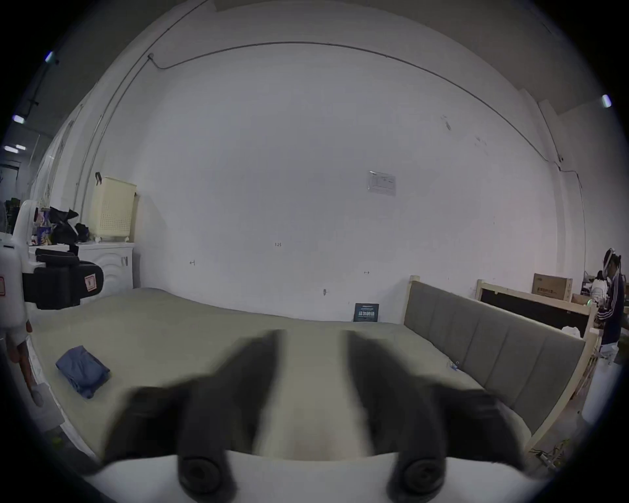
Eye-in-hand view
What distance is point (176, 116) from the camera at? Answer: about 112.7 cm
I want to know how far point (209, 191) is from the camera. Answer: about 117.0 cm
What's the straight distance from point (176, 116) over to point (433, 242)? Answer: about 253.8 cm
Estimate how far from the lens point (433, 242) is. Answer: about 122.5 cm
